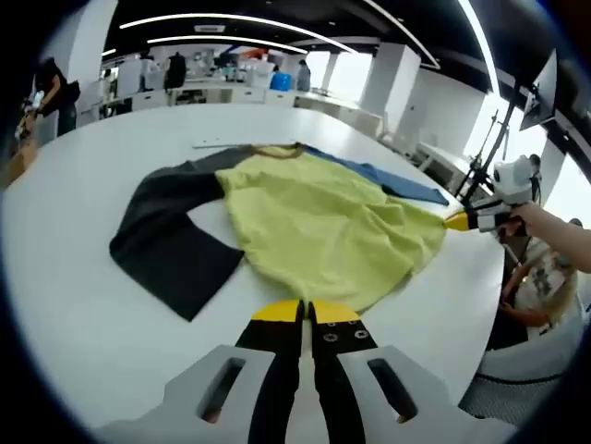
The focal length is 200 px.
- Point (457, 147) is further than point (277, 204) by how much?
- Point (457, 147) sits 2.78 m further back.
- Tell which is farther away: point (203, 281) or point (211, 61).
- I'd go with point (211, 61).
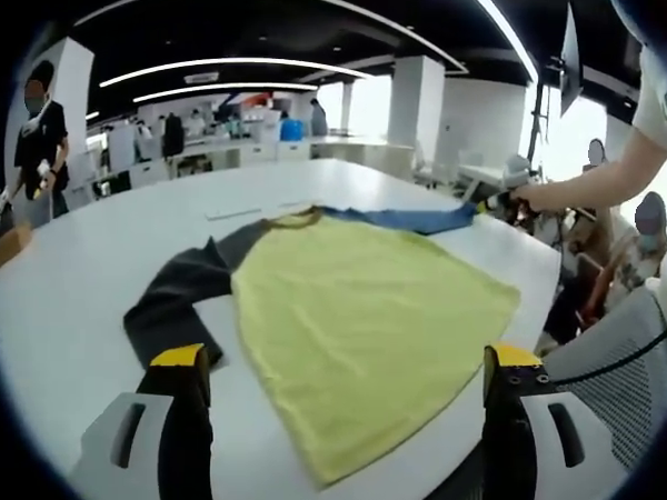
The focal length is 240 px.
- Point (299, 170) is further than point (311, 413) by how much?
- Point (299, 170) sits 0.77 m further back.
- Tell which is farther away: point (501, 208) or point (338, 106).
- I'd go with point (338, 106).
